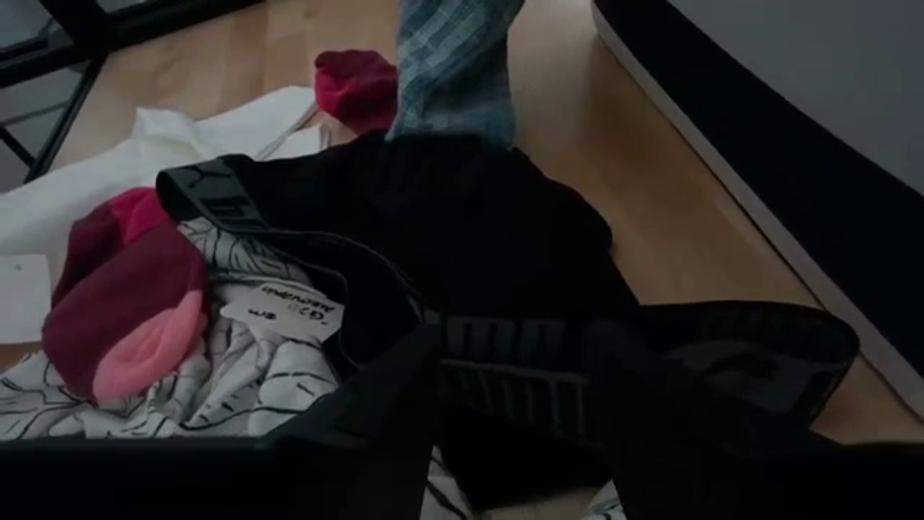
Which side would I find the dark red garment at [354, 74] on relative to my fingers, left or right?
left
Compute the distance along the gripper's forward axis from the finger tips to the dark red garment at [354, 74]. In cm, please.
27.1cm
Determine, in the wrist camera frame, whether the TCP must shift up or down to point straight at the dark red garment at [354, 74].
up
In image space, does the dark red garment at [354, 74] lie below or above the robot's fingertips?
above
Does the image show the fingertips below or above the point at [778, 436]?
above
